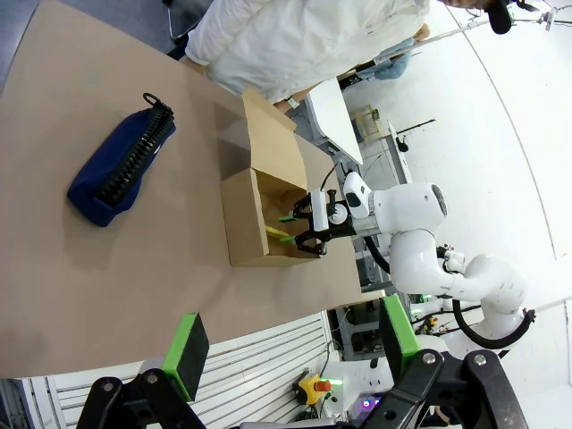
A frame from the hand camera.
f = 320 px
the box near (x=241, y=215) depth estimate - 63.3 centimeters
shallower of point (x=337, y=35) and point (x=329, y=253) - point (x=337, y=35)
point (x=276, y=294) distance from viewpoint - 74.0 centimeters
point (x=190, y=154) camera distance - 62.0 centimeters
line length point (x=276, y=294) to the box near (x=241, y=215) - 22.1 centimeters
